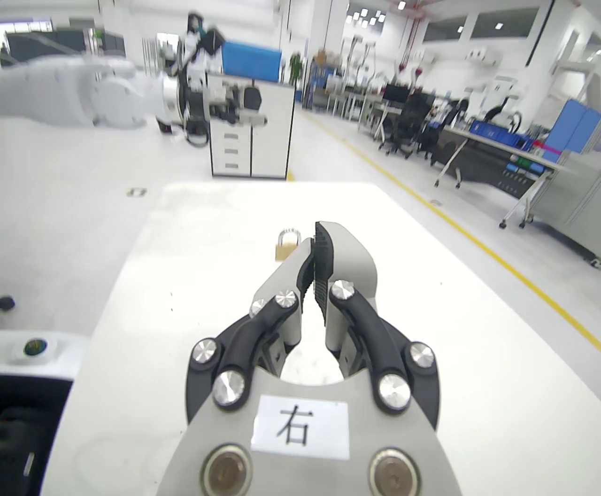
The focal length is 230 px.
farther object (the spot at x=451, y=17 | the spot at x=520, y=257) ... The spot at x=451, y=17.
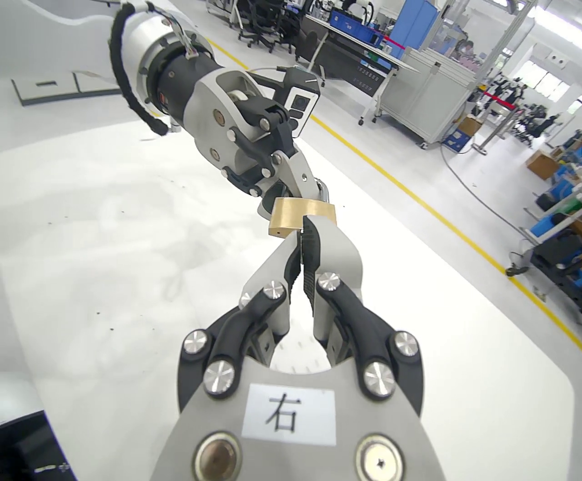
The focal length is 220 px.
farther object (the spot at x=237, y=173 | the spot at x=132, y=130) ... The spot at x=132, y=130.
